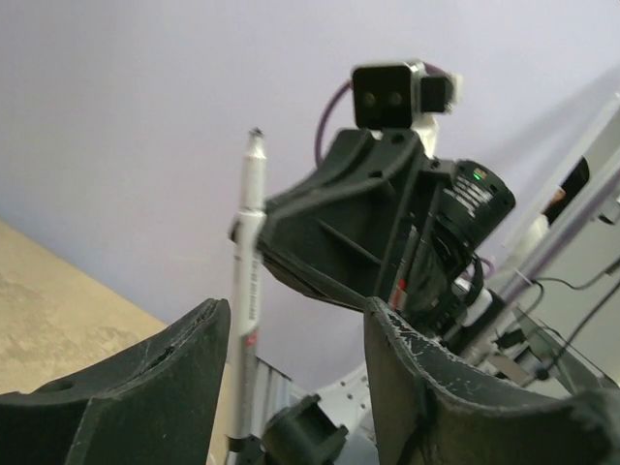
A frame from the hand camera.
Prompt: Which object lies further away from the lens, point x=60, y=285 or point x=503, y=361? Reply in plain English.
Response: Probably point x=503, y=361.

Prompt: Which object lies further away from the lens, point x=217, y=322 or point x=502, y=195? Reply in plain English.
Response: Probably point x=502, y=195.

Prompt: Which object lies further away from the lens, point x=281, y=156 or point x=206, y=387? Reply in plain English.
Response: Probably point x=281, y=156.

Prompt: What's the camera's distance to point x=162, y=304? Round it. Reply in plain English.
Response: Point x=162, y=304 sits about 74 cm away.

